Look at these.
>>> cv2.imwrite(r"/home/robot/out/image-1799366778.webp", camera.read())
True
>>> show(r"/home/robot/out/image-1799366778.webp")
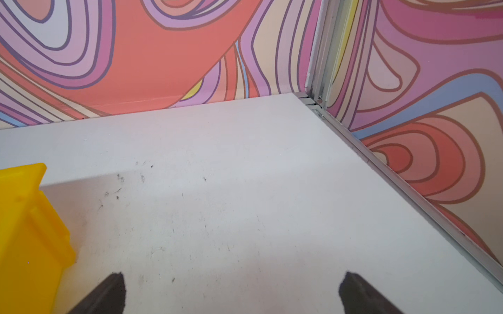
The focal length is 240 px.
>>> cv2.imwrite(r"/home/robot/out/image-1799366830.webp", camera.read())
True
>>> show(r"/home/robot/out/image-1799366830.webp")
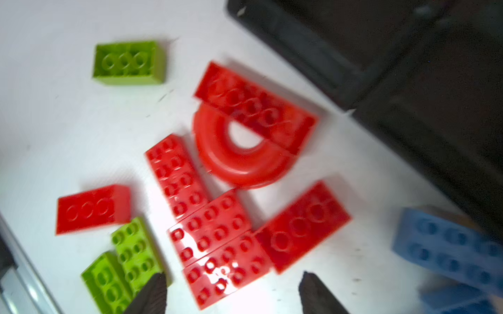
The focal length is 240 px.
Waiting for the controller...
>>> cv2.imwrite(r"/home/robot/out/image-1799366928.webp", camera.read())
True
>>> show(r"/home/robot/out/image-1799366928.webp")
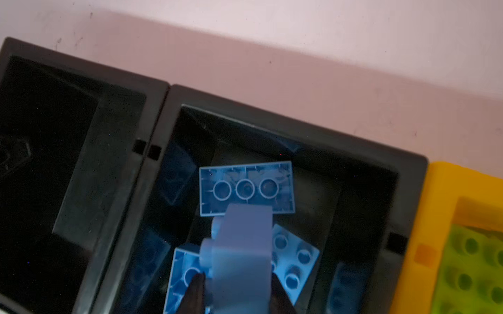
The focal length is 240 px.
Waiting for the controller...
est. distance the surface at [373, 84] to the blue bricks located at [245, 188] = 11.9 centimetres
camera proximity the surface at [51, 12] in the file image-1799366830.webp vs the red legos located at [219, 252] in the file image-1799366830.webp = the red legos located at [219, 252] in the file image-1799366830.webp
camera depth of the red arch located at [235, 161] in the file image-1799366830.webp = 19.2 centimetres
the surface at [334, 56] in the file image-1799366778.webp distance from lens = 44.2 centimetres
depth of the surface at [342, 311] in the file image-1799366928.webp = 11.6 centimetres
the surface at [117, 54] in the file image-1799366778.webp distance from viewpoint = 36.2 centimetres
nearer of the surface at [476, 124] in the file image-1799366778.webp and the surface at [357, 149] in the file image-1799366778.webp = the surface at [476, 124] in the file image-1799366778.webp
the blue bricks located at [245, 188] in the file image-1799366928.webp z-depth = 15.6 centimetres
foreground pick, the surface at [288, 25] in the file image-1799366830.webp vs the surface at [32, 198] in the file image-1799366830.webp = the surface at [288, 25] in the file image-1799366830.webp
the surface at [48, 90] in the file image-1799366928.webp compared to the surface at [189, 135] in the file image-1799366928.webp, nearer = the surface at [189, 135] in the file image-1799366928.webp
